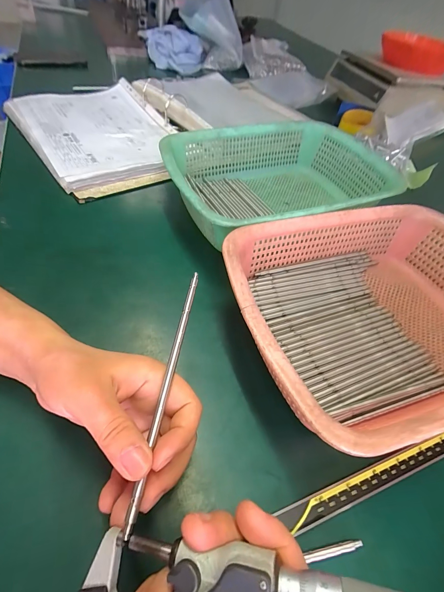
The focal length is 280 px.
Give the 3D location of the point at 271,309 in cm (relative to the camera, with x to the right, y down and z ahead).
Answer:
(5.2, 1.4, 29.8)

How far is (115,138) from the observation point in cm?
48.3

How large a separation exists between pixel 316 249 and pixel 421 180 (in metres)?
0.358

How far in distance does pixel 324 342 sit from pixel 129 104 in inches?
22.77

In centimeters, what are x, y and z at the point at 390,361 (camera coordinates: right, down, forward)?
(16.2, 6.3, 27.3)

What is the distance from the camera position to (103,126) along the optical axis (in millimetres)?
494

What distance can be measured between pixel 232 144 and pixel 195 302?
0.274 metres

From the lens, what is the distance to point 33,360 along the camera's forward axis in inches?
7.05

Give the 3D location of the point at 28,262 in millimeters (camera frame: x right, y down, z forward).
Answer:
(-223, -38, 326)

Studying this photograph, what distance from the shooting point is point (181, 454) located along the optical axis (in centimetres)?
17.2

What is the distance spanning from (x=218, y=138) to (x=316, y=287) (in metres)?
0.276

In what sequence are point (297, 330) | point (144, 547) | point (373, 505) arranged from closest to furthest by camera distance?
point (144, 547) → point (373, 505) → point (297, 330)

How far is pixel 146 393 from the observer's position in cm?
18.0

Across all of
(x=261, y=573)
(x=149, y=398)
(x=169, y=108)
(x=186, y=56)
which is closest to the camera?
(x=261, y=573)

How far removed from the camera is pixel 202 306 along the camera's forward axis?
0.317m

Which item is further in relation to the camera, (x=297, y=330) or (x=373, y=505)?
(x=297, y=330)

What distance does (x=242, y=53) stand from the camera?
868mm

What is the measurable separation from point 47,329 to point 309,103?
84.0cm

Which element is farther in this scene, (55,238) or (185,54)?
(185,54)

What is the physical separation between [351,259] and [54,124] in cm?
51.8

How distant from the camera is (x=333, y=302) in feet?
1.036

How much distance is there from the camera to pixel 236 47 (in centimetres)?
82.6

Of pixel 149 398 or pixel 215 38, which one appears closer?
pixel 149 398
